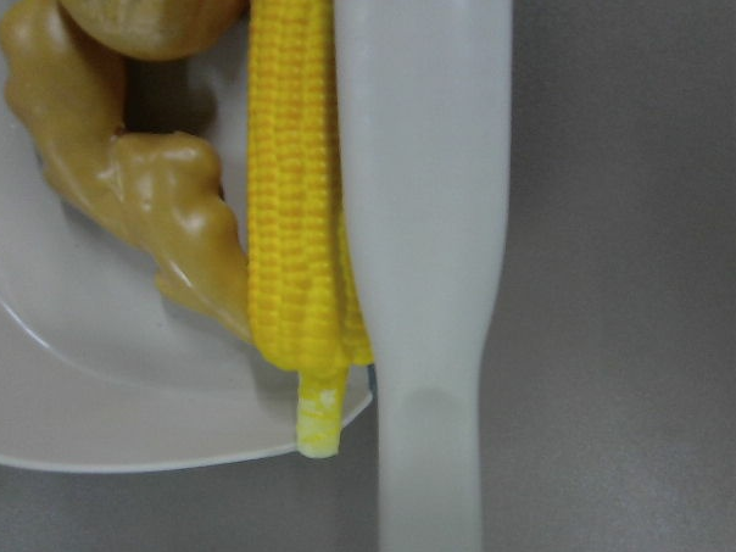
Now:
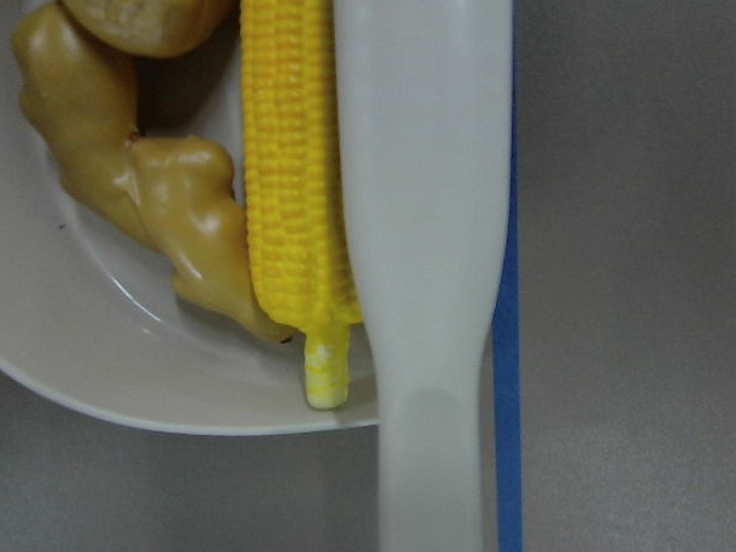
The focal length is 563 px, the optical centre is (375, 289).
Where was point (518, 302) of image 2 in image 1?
hidden
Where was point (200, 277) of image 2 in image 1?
moved
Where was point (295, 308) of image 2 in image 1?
moved
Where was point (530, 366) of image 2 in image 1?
hidden
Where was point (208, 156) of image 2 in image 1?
moved
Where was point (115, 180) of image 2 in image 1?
moved
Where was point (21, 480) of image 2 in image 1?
out of view
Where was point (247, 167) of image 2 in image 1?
moved
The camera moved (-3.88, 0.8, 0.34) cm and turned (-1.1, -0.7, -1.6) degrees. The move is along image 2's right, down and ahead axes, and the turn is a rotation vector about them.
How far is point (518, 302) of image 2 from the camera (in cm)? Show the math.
In image 1: hidden, so can't triangulate
Depth by eye ≈ 21.3 cm
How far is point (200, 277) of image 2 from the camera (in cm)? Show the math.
In image 1: it moved, so can't triangulate
Depth by eye ≈ 18.0 cm
